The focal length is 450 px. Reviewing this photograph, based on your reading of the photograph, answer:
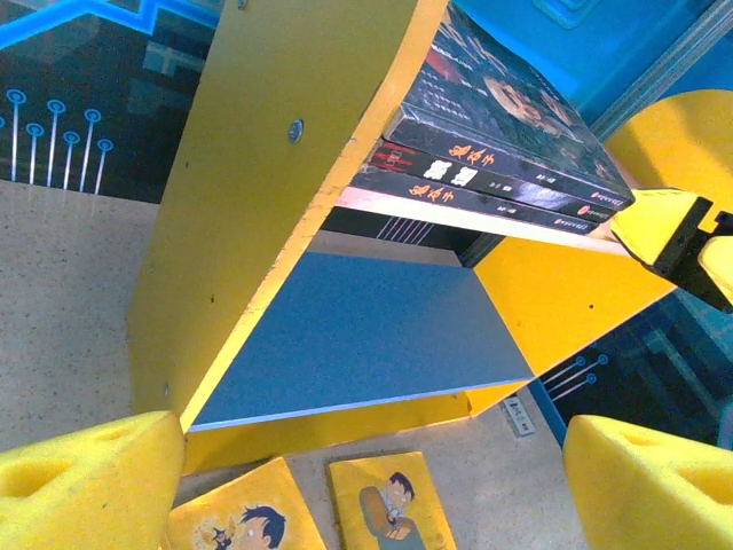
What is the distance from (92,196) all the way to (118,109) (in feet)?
0.461

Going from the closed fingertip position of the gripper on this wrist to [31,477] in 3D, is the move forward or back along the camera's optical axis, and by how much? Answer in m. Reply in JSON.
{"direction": "back", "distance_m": 0.022}

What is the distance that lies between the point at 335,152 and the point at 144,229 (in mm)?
535

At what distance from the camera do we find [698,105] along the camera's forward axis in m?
0.501

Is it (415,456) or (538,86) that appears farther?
(415,456)

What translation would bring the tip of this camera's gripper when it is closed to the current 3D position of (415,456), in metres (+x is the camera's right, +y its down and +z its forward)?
(0.065, 0.213, 0.509)

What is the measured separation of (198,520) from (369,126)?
0.422 meters

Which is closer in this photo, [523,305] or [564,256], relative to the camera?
[564,256]

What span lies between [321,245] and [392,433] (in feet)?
1.155

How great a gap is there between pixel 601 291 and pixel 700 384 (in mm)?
296

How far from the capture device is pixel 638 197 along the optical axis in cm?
30.9

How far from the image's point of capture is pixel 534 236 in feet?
0.951

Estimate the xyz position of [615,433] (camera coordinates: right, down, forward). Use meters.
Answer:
(0.045, 0.028, 0.079)

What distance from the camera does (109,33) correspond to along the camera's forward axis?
18.75 inches

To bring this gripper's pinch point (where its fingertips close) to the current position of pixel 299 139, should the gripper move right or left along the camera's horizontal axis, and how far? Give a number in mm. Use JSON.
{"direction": "left", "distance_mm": 32}

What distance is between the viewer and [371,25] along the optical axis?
164mm

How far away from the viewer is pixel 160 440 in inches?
3.34

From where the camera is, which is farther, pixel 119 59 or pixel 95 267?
pixel 95 267

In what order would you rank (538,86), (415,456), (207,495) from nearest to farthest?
(538,86), (207,495), (415,456)

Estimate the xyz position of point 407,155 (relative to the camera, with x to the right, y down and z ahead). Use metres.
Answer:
(0.017, -0.050, 0.187)

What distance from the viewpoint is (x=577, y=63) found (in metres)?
0.714

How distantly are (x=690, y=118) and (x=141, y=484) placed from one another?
0.633 metres

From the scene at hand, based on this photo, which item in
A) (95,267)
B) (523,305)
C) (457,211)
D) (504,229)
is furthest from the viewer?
(523,305)

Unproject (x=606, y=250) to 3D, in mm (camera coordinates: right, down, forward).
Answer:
(190, -19, 351)

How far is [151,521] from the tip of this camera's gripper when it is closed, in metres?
0.044

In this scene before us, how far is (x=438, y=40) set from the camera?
0.789 ft

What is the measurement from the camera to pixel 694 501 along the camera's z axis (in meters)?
0.059
